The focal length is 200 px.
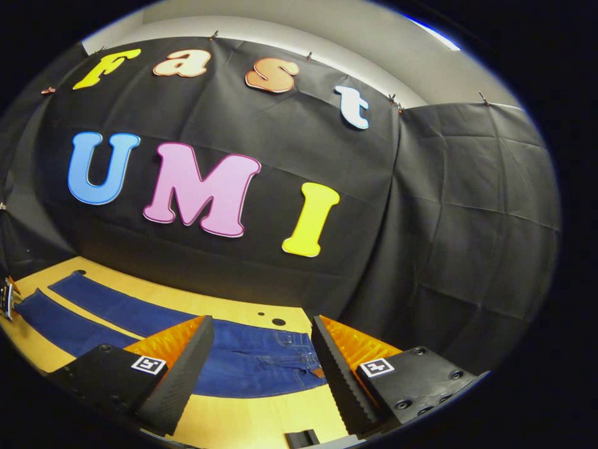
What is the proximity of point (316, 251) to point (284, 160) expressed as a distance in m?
0.431

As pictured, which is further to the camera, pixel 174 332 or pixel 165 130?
pixel 165 130

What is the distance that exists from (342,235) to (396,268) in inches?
13.05

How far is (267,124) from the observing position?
2.151 feet

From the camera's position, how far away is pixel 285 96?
65.6 centimetres

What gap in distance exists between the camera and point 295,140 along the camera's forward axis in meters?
0.705

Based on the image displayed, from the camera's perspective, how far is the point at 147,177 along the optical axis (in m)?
0.539

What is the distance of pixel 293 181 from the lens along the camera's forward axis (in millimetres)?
735

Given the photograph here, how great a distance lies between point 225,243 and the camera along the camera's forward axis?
697mm

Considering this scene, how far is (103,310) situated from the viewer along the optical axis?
342 mm

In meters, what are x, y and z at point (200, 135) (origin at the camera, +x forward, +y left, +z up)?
(0.579, 0.331, 0.365)

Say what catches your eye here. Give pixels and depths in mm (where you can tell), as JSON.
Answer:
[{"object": "black cloth wall", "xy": [423, 249], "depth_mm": 758}, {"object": "jeans", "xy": [237, 358]}, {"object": "waist", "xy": [299, 355], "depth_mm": 507}]

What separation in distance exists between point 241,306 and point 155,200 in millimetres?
596

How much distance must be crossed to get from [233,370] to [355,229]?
0.769 meters

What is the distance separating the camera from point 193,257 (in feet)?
2.187

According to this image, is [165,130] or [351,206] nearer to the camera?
[165,130]

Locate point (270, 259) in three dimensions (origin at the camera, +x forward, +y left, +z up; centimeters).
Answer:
(77.1, 11.0, -15.8)

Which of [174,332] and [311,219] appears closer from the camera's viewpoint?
[174,332]
